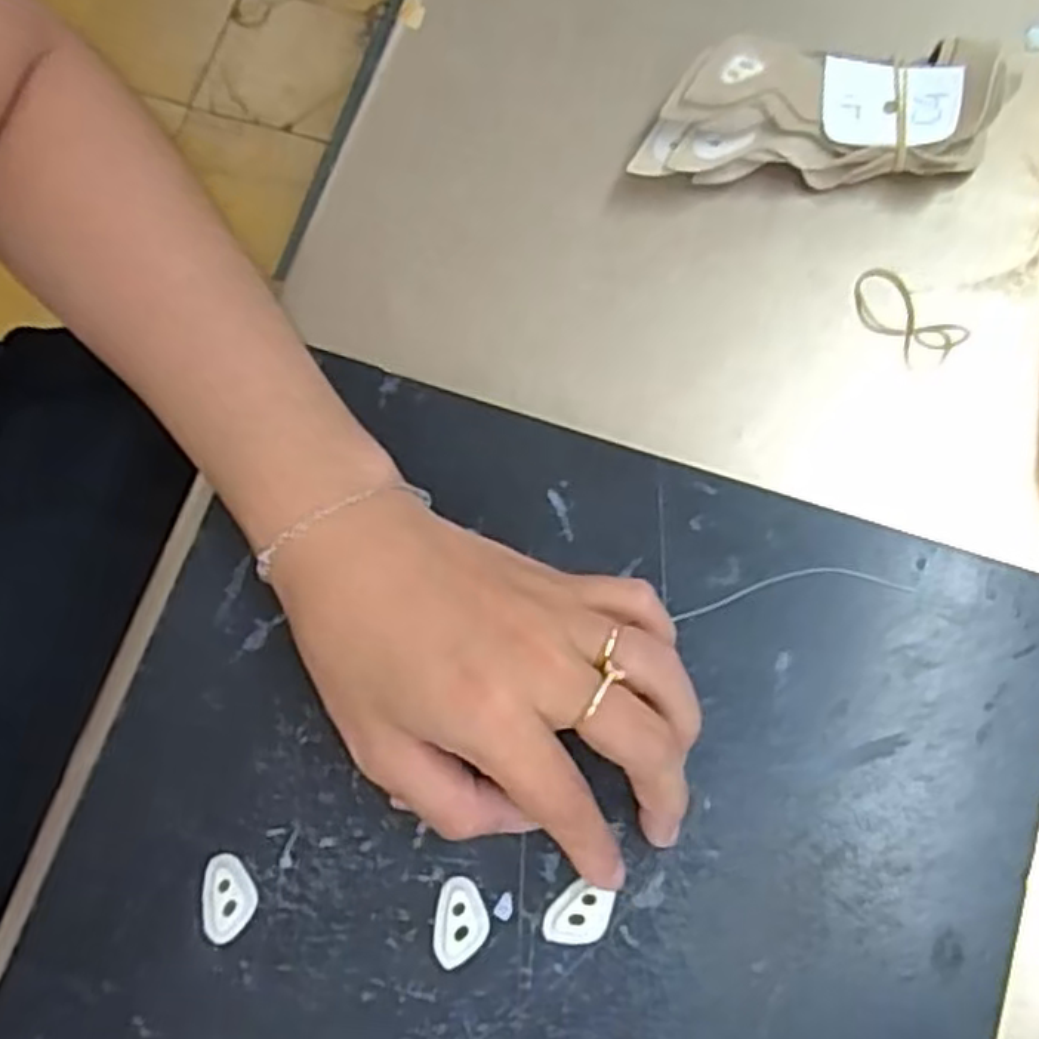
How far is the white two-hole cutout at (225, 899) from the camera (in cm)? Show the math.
Edge pixels: (223, 853), (223, 946)
Real size ≈ 3.0 cm
Size in the image = 946 - 853 = 93 px
Focal length ≈ 950 px
Distance = focal length * real size / size in the image = 950 * 3.0 / 93 = 30.6 cm
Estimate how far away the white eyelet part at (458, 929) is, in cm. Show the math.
Edge pixels: (464, 876), (453, 970)
Real size ≈ 3.0 cm
Size in the image = sqrt((464 - 453)^2 + (970 - 876)^2) = 95 px
Distance = focal length * real size / size in the image = 950 * 3.0 / 95 = 30.0 cm
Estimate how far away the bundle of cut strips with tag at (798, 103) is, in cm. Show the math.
Edge pixels: (658, 108), (997, 115)
Real size ≈ 13.5 cm
Size in the image = sqrt((997 - 658)^2 + (115 - 108)^2) = 339 px
Distance = focal length * real size / size in the image = 950 * 13.5 / 339 = 37.8 cm
